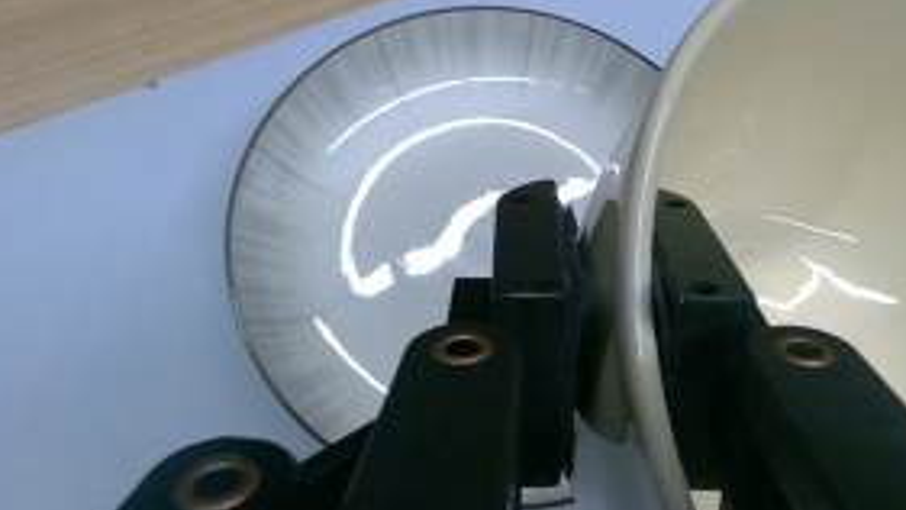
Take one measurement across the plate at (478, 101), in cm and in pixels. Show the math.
Real size: about 16.3 cm
Edges: (245, 336), (570, 22)
Size in the image = sqrt((570 - 245)^2 + (336 - 22)^2) = 452 px
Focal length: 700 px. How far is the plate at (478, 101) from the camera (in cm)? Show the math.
Depth = focal length * real size / size in the image = 700 * 16.3 / 452 = 25.2 cm
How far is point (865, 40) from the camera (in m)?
0.147
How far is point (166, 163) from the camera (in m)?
0.260
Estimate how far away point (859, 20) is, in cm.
14.2
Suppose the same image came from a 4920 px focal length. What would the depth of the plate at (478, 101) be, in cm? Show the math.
Depth = focal length * real size / size in the image = 4920 * 16.3 / 452 = 177.4 cm
